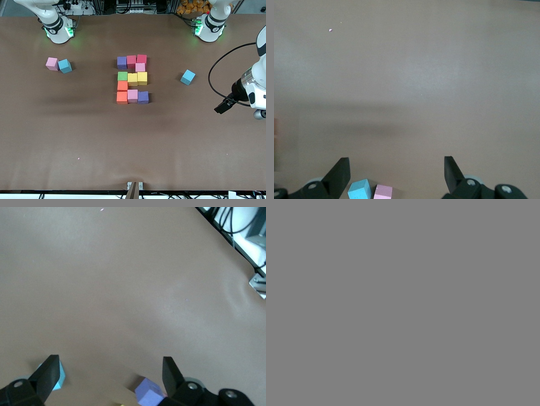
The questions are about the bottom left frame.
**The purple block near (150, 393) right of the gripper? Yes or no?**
Yes.

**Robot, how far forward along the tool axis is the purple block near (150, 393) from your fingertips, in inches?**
13

